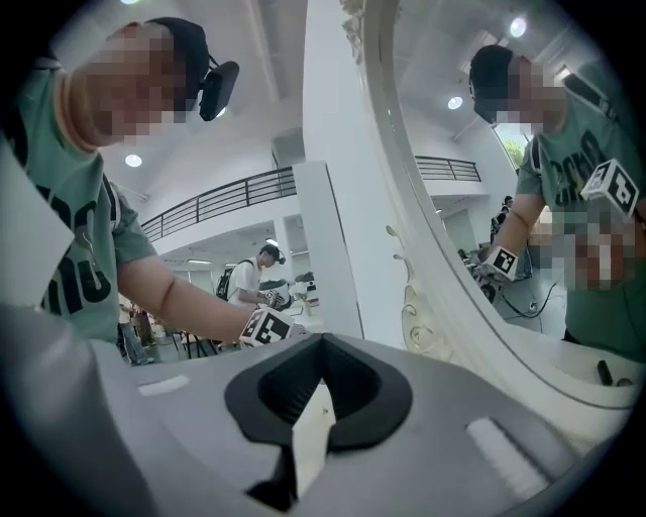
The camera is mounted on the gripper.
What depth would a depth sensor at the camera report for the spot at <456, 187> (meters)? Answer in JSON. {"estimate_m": 3.16}
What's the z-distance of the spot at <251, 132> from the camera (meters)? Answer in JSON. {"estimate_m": 3.20}
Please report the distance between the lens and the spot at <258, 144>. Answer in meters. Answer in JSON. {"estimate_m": 3.31}
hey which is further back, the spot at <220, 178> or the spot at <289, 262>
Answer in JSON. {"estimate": "spot at <220, 178>"}
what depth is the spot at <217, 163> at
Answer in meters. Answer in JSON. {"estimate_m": 3.28}
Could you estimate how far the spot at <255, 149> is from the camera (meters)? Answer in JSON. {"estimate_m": 3.34}
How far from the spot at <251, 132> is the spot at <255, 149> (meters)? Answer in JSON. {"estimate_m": 0.55}
